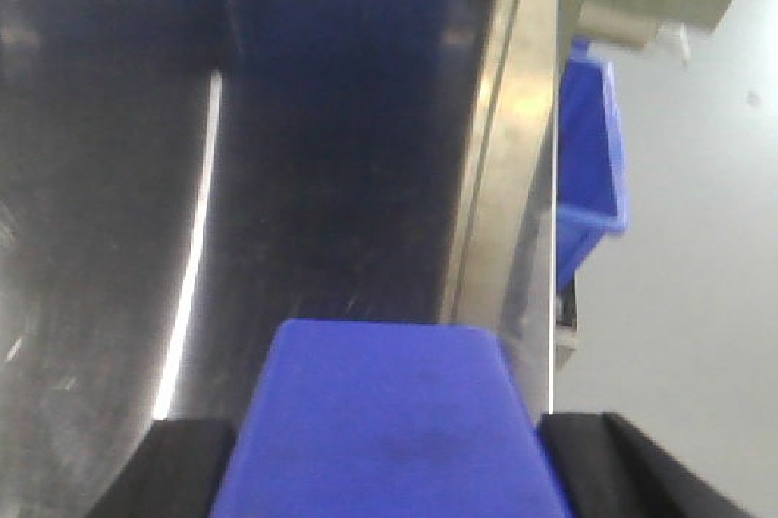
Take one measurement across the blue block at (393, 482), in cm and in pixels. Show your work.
Real size ≈ 3.8 cm
Endpoints: (223, 482), (557, 482)
Size in the image = 557 - 223 = 334 px
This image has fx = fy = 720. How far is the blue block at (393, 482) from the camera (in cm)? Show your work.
Distance = focal length · real size / size in the image = 720 · 3.8 / 334 = 8.2 cm
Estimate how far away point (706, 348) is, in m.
1.359
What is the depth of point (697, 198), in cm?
167.1
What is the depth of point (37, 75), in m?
0.435
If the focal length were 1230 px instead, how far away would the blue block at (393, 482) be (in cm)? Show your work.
Distance = focal length · real size / size in the image = 1230 · 3.8 / 334 = 14.0 cm
